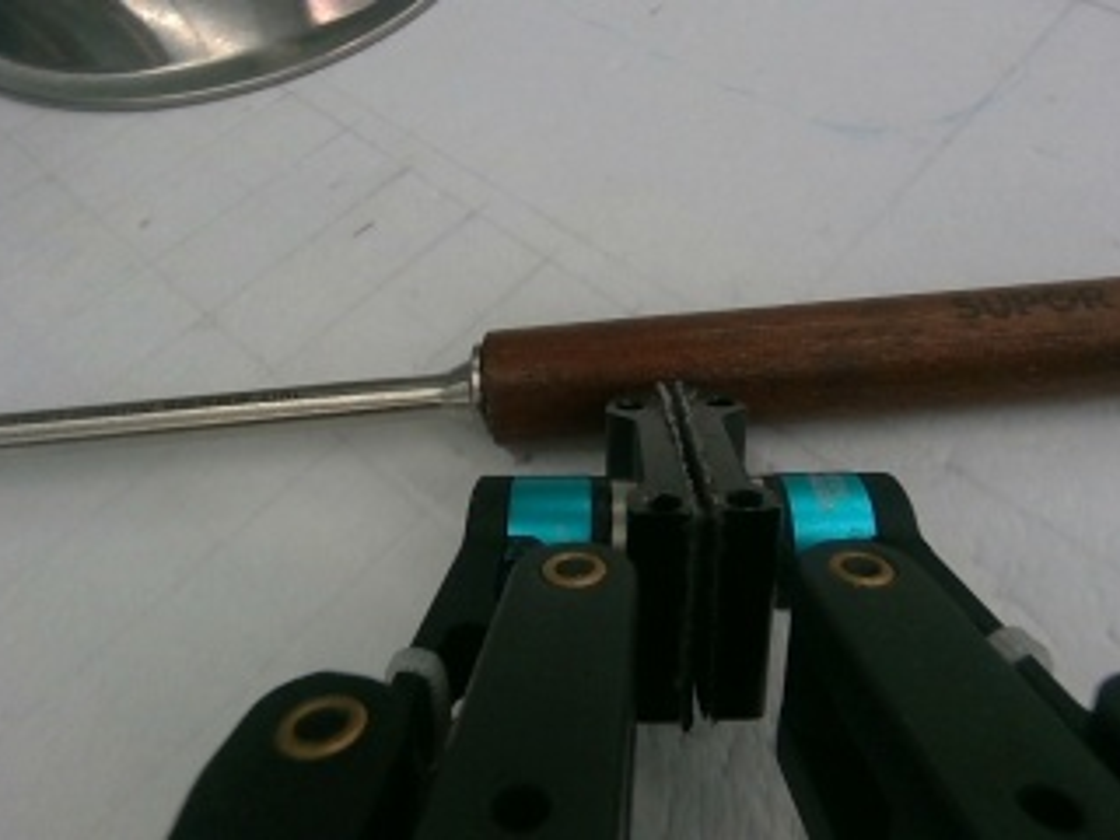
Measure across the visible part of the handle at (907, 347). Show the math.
Actual span ≈ 1.7 cm
Opposite edges: (903, 297), (912, 409)
Span in pixels = √((912 - 903)² + (409 - 297)²) = 112 px
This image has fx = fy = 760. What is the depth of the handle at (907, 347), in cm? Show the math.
Distance from the camera = focal length · actual span / span in pixels = 760 · 1.7 / 112 = 11.5 cm
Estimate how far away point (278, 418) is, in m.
0.12
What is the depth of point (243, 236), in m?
0.14
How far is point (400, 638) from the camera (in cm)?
10.4
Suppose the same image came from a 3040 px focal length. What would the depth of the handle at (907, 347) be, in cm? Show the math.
Distance from the camera = focal length · actual span / span in pixels = 3040 · 1.7 / 112 = 46.1 cm
